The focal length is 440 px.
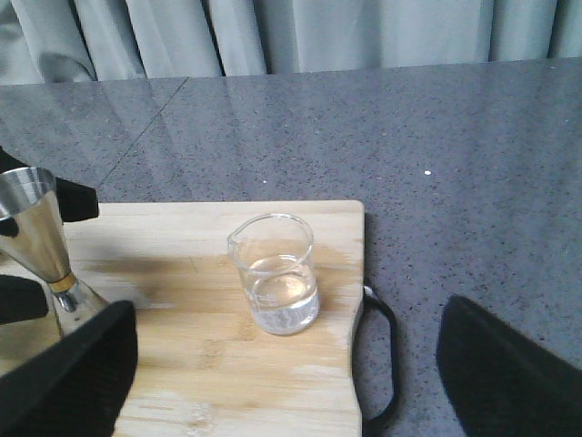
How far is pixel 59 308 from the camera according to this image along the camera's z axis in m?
0.26

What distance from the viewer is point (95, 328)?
96 mm

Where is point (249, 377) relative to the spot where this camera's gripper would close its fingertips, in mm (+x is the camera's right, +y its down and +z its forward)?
(-26, 64, 137)

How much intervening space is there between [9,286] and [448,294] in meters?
0.26

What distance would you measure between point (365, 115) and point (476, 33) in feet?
0.62

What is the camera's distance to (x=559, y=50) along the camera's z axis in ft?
1.87

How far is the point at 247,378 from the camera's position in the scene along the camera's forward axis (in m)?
0.25

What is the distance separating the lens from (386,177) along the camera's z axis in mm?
414

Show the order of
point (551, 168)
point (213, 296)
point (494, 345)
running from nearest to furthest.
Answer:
point (494, 345) → point (213, 296) → point (551, 168)

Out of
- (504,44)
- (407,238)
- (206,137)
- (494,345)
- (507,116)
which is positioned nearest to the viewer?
(494,345)

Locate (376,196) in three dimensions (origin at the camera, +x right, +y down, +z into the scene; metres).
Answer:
(0.072, -0.011, 0.395)

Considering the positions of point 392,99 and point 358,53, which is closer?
point 392,99

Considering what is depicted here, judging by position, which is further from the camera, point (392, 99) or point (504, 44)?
point (504, 44)

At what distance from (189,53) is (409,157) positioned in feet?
1.22

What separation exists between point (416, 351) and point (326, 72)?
0.44 metres

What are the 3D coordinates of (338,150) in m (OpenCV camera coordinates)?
(0.046, -0.060, 0.460)

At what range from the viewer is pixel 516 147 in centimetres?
42.6

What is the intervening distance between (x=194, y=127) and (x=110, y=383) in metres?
0.47

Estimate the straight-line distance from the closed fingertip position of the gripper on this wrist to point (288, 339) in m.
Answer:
0.16

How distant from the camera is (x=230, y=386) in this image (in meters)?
0.25

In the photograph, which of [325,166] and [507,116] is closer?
[325,166]

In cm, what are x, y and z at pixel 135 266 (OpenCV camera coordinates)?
(-12.0, 4.3, 33.7)

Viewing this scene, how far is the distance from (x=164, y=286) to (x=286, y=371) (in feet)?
0.38

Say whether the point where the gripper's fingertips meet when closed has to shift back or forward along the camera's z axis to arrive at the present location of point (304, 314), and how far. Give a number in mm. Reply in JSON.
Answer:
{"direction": "forward", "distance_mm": 150}

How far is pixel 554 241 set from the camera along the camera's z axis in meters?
0.33

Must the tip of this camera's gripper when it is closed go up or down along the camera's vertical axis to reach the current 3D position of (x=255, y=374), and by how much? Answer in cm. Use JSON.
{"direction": "down", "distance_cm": 6.3}

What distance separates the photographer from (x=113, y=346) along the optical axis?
9.9cm
